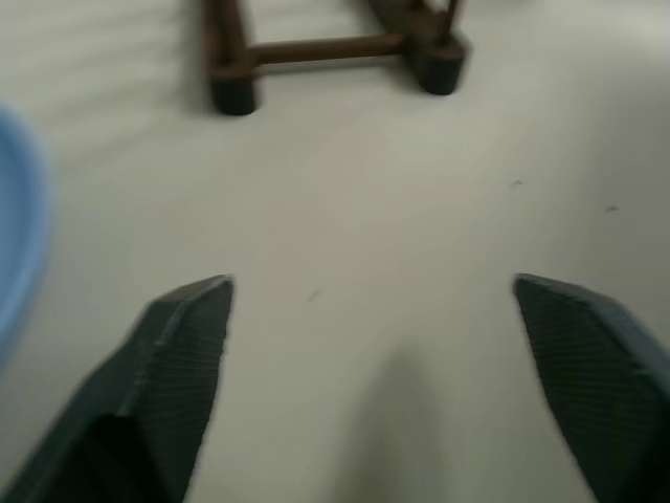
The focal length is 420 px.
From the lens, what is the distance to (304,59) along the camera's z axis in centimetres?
21.2

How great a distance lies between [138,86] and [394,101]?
13.2 cm

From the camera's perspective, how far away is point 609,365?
0.217 feet

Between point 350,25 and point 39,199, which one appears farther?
point 350,25

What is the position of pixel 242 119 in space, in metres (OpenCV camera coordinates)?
(-0.046, -0.064, 0.200)

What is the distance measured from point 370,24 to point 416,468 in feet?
0.803

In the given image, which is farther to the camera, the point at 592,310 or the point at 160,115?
the point at 160,115

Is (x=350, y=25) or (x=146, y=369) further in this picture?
(x=350, y=25)

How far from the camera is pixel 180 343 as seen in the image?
70 millimetres

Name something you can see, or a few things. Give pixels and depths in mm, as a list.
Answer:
- rack (335, 53): 213 mm

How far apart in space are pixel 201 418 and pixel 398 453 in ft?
0.191

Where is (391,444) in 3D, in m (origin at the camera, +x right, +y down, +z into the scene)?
(0.015, 0.053, 0.113)

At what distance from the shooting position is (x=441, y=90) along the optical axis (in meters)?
0.213

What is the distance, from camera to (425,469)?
108 millimetres

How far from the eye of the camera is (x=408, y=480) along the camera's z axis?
107 millimetres

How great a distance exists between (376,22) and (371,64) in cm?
4.4

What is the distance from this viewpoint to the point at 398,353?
5.06 inches

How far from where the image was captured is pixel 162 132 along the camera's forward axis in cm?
19.2
